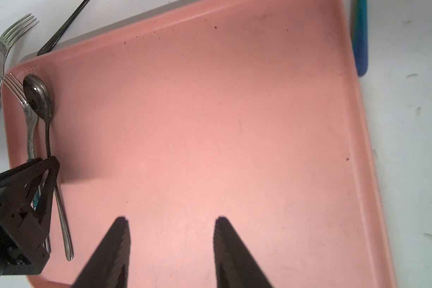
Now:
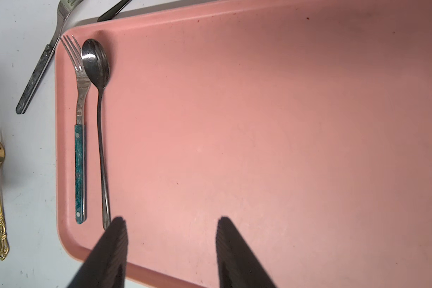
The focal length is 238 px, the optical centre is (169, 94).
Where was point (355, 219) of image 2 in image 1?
[283, 209]
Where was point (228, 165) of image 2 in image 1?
[168, 176]
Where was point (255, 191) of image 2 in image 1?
[196, 197]
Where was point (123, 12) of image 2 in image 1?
[59, 43]
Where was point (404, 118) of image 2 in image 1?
[308, 107]
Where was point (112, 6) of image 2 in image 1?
[49, 39]
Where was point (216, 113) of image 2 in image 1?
[152, 128]
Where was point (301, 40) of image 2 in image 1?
[213, 48]
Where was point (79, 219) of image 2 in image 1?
hidden
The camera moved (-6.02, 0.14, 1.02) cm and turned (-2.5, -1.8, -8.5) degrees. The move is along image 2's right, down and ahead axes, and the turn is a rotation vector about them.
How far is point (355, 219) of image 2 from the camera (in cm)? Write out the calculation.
Match in image 1: (283, 209)
Lens distortion: small, but non-square pixels can throw off triangulation
Estimated depth ≈ 18.8 cm
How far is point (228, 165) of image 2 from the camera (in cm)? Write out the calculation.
Match in image 1: (168, 176)
Lens distortion: small, but non-square pixels can throw off triangulation
Estimated depth ≈ 22.8 cm
